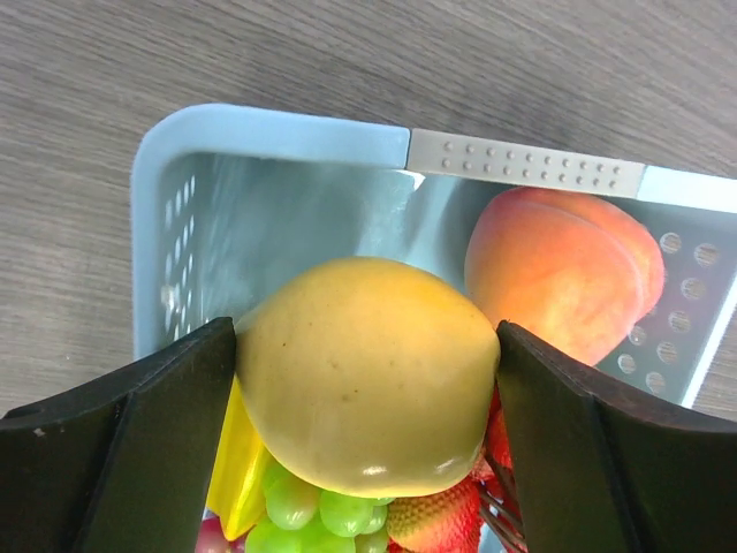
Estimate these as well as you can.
does the point at (686, 161) sit further than 14 cm away from the lens
Answer yes or no. Answer: Yes.
I want to know how far the point at (605, 72) is from the camera. Answer: 21.5 cm.
How far does the camera sit from the point at (240, 43)? Answer: 16.9 cm.
Which one's further back, the light blue basket at (266, 128) or the orange-red peach at (564, 271)? Answer: The orange-red peach.
Guess how far the yellow lemon at (369, 393) is from the lens. Answer: 11.2 cm.
whats closer to the camera the point at (217, 328) or the point at (210, 172) Answer: The point at (217, 328).
Compared with the point at (265, 388), is the point at (469, 86) closer to the camera? Answer yes or no. Answer: No.
